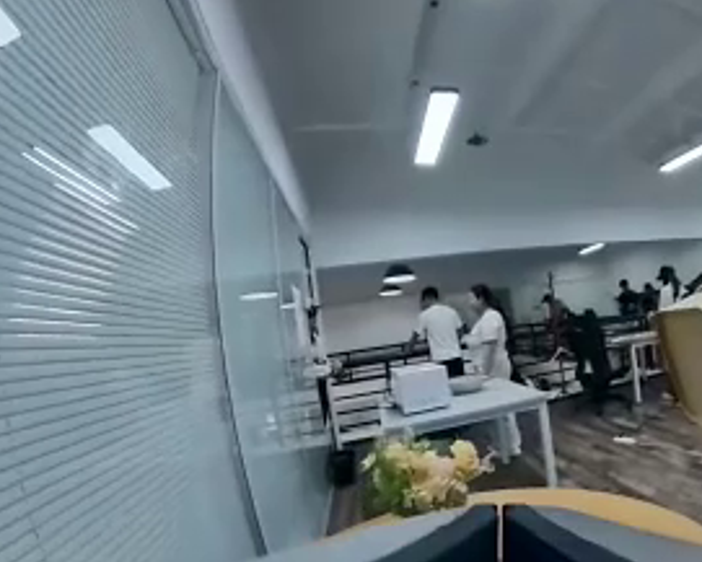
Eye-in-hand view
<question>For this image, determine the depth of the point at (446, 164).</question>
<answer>4.83 m</answer>
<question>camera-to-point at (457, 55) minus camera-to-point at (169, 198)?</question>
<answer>2.19 m</answer>
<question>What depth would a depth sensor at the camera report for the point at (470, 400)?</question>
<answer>2.40 m</answer>
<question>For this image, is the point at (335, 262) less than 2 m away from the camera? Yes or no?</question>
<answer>no</answer>
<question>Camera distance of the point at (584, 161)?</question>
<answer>4.65 m</answer>
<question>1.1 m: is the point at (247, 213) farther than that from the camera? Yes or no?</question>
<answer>yes</answer>
